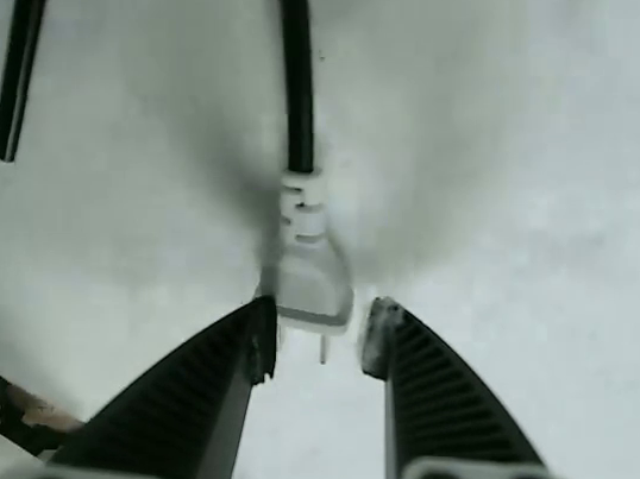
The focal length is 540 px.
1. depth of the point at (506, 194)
4.6 inches
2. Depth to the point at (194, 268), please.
5.8 inches
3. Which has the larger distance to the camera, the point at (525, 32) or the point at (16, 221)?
the point at (16, 221)
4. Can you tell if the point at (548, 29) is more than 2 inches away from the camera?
yes
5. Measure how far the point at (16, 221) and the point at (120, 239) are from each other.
1.3 inches
